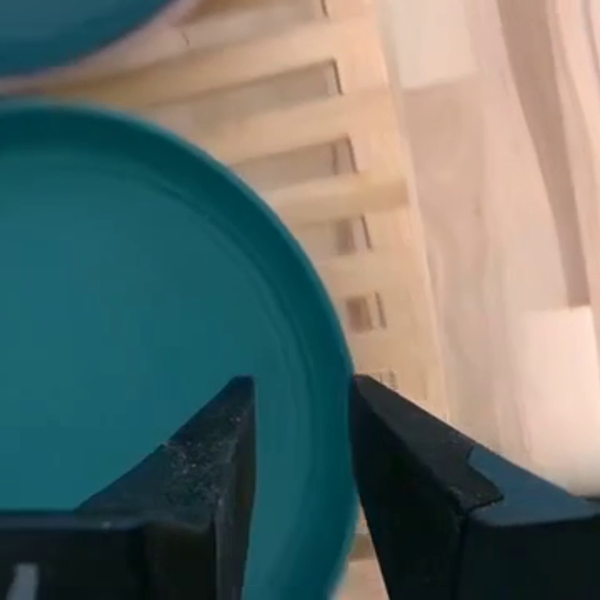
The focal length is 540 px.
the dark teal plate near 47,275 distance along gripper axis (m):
0.075
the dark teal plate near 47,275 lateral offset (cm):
8.0 left
